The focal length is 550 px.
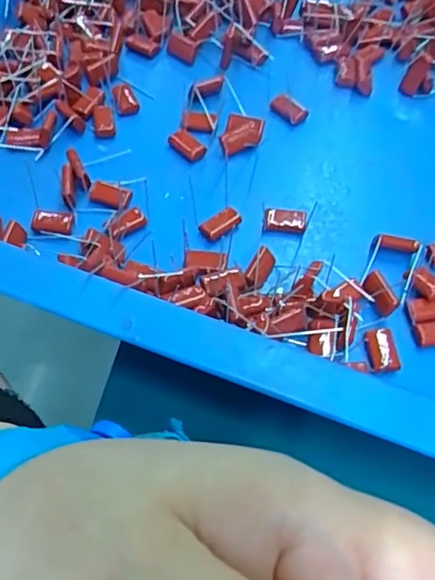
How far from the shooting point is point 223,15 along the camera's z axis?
299mm

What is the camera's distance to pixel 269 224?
0.750 ft

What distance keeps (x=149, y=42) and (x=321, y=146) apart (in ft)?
0.327

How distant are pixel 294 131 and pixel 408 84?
0.057 m

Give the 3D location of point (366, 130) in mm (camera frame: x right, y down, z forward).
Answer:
(62, -65, 269)

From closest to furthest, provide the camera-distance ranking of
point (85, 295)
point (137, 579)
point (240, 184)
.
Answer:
point (137, 579)
point (85, 295)
point (240, 184)

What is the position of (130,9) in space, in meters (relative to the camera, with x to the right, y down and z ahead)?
(-0.045, -0.131, 0.297)

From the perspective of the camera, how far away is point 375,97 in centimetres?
28.2

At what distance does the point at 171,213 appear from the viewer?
0.758 ft

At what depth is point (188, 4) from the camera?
0.985 feet

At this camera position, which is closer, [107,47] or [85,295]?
[85,295]

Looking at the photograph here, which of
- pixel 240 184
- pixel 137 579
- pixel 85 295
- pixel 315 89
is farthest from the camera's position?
pixel 315 89

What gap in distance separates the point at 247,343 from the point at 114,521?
79mm

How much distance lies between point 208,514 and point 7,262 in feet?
0.349

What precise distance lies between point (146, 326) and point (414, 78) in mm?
188

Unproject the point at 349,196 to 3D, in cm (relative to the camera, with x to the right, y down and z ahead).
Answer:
(5.2, -3.5, 24.5)

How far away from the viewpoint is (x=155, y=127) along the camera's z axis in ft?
0.836

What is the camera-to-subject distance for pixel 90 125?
0.836 feet

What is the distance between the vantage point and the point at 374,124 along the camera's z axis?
0.893ft

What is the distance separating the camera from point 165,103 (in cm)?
26.6

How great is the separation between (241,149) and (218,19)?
0.268ft

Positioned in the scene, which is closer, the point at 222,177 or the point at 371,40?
the point at 222,177

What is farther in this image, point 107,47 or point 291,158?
point 107,47
